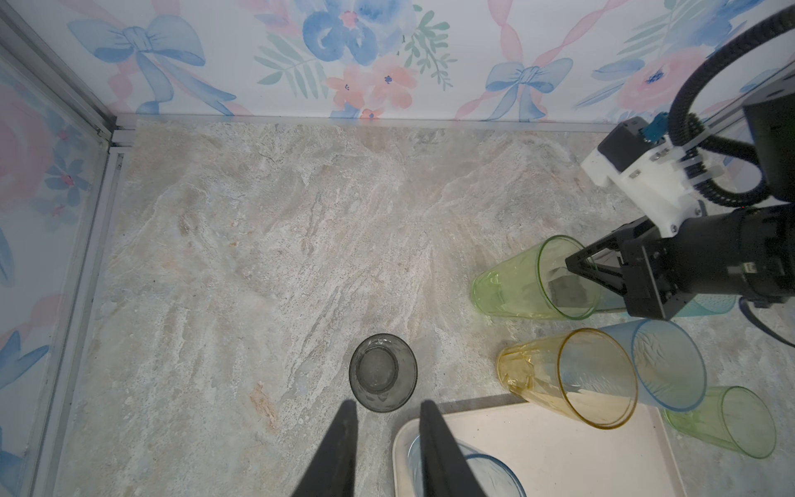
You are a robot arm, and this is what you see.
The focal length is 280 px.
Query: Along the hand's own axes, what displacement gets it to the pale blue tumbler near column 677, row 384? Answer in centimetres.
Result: right 30.5 centimeters, down 16.2 centimeters, forward 14.3 centimeters
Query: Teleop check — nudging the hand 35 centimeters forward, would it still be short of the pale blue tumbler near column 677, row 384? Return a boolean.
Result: false
